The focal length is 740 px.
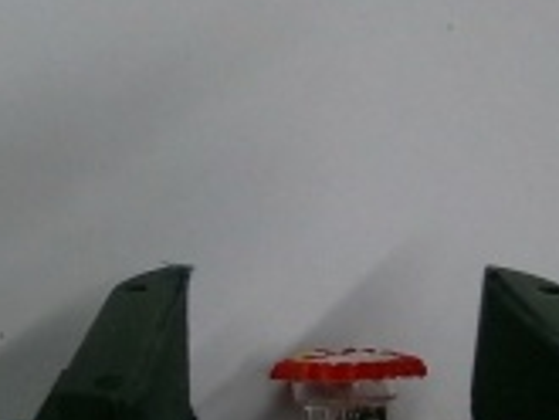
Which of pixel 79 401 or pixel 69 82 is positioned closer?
pixel 79 401

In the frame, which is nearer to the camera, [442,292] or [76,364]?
[76,364]

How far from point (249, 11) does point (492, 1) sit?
59 mm

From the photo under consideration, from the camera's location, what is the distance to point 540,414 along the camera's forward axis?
81 millimetres

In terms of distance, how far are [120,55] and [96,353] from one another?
8.6 cm

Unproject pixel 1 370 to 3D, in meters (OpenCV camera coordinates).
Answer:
(-0.046, 0.026, 0.118)

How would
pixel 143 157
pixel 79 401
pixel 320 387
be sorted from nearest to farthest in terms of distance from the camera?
pixel 79 401
pixel 320 387
pixel 143 157

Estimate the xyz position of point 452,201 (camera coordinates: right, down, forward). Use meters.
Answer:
(0.035, -0.001, 0.151)

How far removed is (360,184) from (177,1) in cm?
5.4

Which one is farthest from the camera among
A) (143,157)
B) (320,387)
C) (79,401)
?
(143,157)

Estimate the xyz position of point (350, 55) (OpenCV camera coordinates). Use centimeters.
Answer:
(1.5, -3.2, 16.1)

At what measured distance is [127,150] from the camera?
13.9 cm

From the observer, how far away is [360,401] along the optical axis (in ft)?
0.37

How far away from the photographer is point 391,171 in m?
0.15

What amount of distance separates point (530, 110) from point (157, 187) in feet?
0.28

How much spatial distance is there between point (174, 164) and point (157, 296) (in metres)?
0.06

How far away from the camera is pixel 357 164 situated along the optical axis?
0.491 feet

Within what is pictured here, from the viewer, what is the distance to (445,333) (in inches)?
5.44

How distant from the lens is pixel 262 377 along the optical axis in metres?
0.13

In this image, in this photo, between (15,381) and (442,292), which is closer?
(15,381)

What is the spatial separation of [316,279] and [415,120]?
43mm

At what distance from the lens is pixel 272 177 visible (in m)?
0.14

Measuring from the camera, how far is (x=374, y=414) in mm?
114
